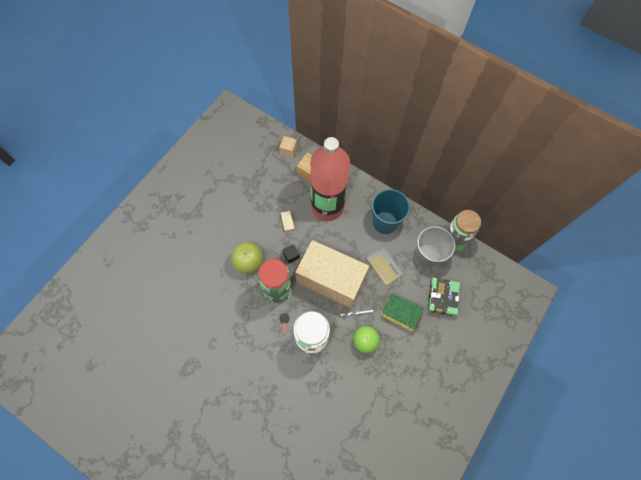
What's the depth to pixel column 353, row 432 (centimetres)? 108.9 cm.
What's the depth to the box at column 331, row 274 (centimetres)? 112.1 cm.
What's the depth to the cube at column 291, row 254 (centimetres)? 120.1 cm.
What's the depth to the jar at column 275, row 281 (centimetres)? 105.6 cm.
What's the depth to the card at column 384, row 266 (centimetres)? 122.5 cm.
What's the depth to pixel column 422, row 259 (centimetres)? 117.4 cm.
